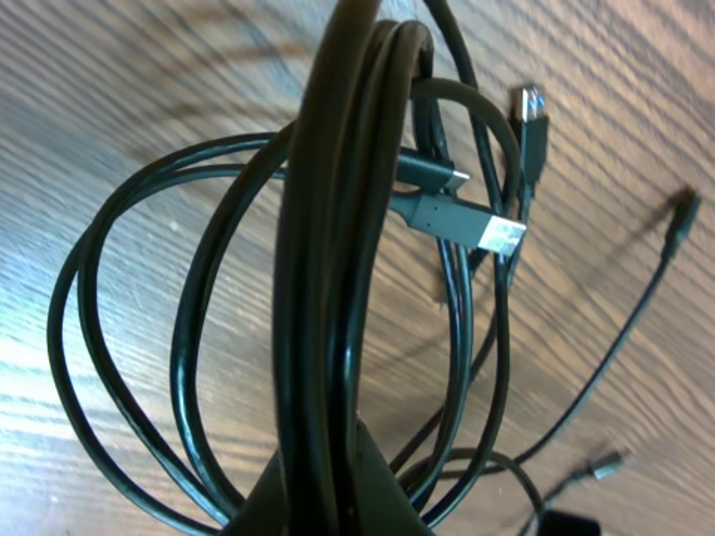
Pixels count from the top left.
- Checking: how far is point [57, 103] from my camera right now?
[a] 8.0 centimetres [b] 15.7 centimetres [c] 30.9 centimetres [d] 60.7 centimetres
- b
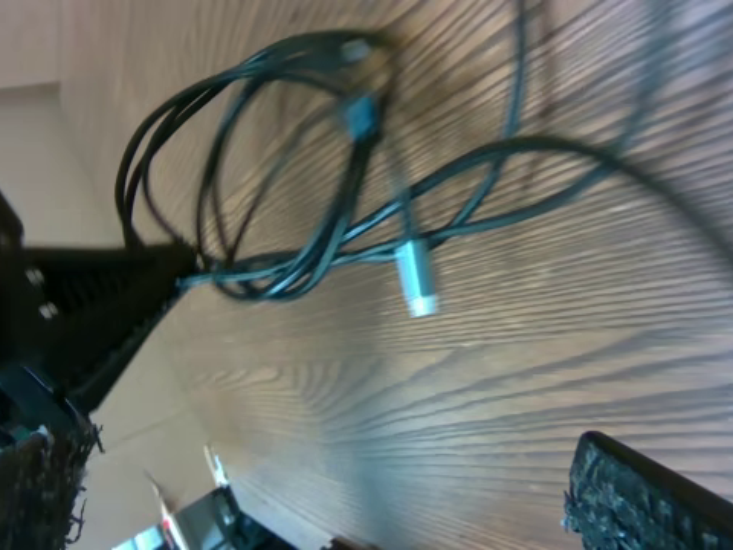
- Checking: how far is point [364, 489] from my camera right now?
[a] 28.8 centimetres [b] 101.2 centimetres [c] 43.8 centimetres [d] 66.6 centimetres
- c
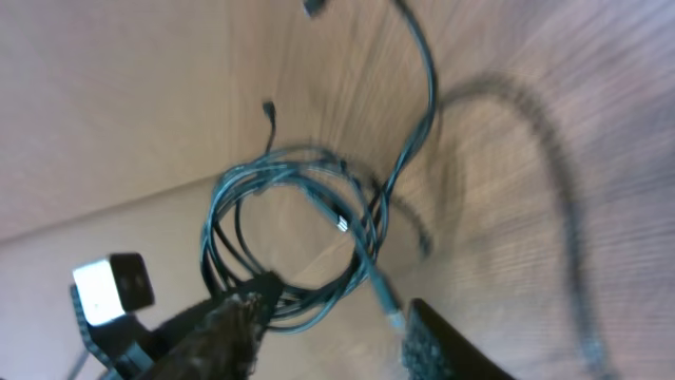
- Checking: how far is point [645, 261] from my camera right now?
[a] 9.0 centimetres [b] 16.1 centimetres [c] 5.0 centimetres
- b
